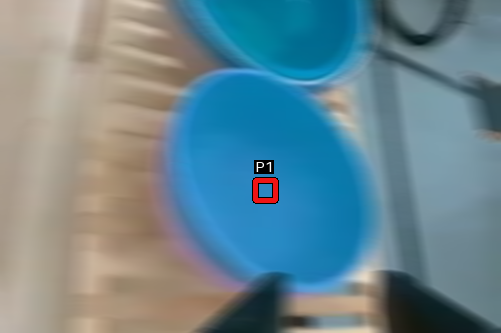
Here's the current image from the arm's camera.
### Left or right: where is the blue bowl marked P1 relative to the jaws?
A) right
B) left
B) left

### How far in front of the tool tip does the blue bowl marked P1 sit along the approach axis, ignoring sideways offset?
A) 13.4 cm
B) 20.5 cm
B) 20.5 cm

